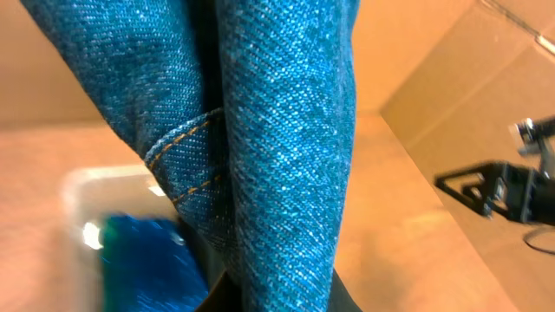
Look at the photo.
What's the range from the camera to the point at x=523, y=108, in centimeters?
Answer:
70.6 cm from the camera.
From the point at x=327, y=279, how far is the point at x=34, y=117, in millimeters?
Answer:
About 575 mm, straight-line.
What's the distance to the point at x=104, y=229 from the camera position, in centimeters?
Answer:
Looks like 39.7 cm.
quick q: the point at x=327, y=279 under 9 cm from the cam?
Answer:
yes
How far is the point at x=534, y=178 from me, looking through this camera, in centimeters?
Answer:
Roughly 32.0 cm.
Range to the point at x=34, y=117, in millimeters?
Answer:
The depth is 455 mm.
